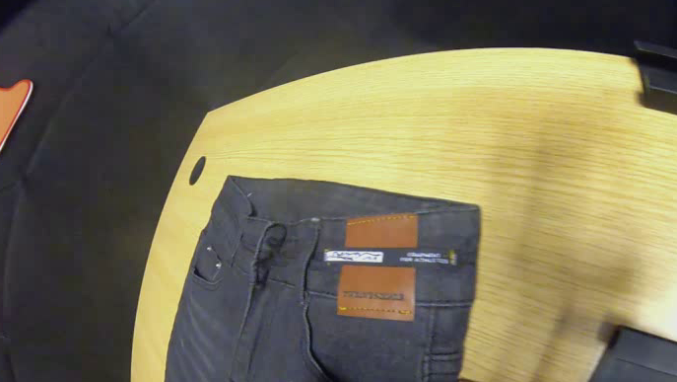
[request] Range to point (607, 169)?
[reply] 12 cm
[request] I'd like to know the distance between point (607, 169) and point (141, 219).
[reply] 70 cm
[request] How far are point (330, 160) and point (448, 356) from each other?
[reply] 19 cm
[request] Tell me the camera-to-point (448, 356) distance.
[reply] 12 cm
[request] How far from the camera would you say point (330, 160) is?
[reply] 26 cm
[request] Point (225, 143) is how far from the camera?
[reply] 46 cm
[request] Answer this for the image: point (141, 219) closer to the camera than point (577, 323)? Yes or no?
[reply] no
